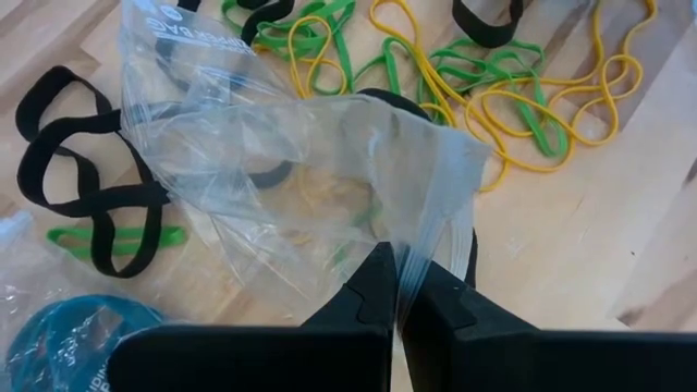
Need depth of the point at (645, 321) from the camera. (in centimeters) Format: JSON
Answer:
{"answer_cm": 19.1}
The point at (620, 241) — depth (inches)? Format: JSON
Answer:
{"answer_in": 8.0}
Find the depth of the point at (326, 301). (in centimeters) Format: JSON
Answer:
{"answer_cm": 19.3}
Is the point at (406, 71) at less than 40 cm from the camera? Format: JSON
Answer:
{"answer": true}
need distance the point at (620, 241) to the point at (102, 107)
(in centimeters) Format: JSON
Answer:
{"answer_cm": 33.2}
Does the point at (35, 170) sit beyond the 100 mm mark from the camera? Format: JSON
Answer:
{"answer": true}
